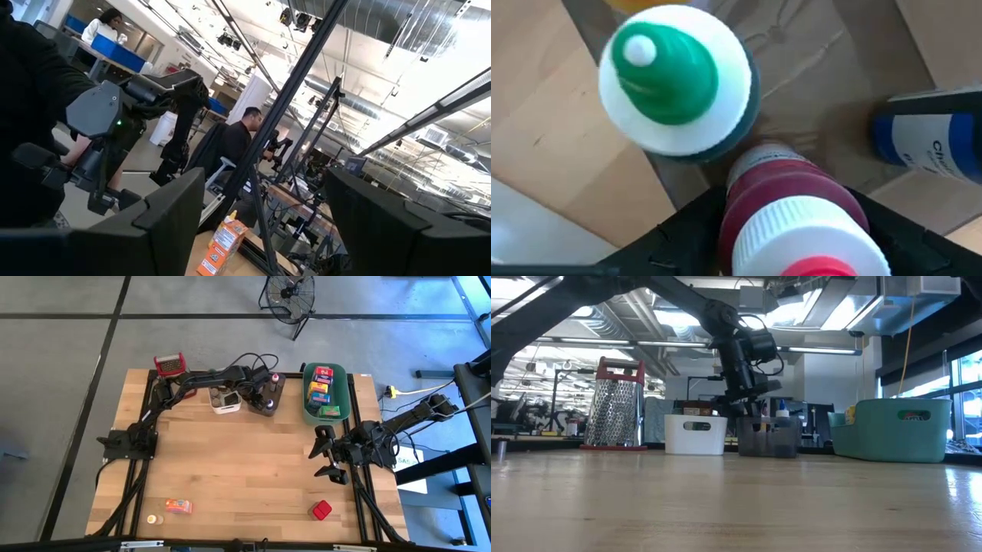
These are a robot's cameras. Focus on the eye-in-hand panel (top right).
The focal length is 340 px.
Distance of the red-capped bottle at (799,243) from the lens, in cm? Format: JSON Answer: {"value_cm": 5.6}
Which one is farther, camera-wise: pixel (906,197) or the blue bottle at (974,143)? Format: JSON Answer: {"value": "pixel (906,197)"}
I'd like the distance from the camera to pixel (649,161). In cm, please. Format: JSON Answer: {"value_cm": 15.7}
